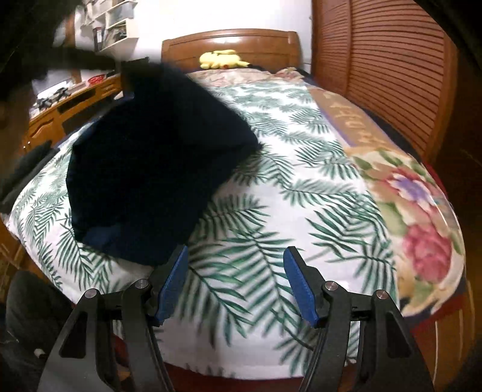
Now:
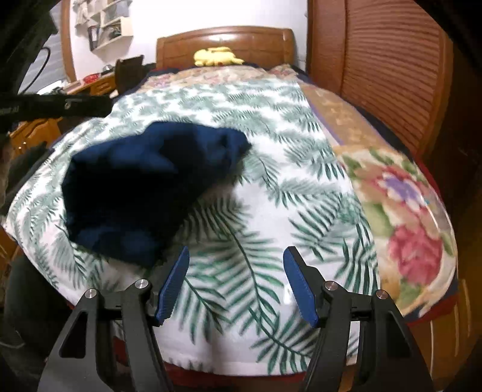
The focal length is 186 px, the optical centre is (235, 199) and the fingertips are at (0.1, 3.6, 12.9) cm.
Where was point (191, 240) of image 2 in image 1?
[209, 240]
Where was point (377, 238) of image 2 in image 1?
[393, 236]
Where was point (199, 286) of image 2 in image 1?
[218, 287]
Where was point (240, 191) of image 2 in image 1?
[255, 191]
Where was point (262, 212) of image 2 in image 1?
[280, 212]
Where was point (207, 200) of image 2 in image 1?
[223, 199]
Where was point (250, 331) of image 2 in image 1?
[274, 333]
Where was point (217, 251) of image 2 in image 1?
[235, 251]
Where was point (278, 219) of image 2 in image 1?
[296, 219]
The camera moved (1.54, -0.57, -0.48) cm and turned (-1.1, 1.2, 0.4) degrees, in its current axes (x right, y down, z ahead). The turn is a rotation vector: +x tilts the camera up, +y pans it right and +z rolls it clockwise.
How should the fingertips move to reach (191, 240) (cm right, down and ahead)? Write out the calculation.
In image 1: (209, 240)
Lens distortion: too large to triangulate
Estimated depth ≈ 18.8 cm
Right of the camera ≈ -4.6 cm
Down from the camera ≈ 4.4 cm
Offset = (right, down, depth) − fingertips = (-4.6, 4.4, 18.8) − (0.1, 3.6, 12.9) = (-4.7, 0.8, 5.9) cm
Would the fingertips close on that exact spot? no
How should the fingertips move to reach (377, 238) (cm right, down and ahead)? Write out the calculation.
In image 1: (393, 236)
Lens distortion: too large to triangulate
Estimated depth ≈ 15.3 cm
Right of the camera ≈ 15.3 cm
Down from the camera ≈ 4.2 cm
Offset = (right, down, depth) − fingertips = (15.3, 4.2, 15.3) − (0.1, 3.6, 12.9) = (15.2, 0.6, 2.4) cm
Would the fingertips close on that exact spot? no
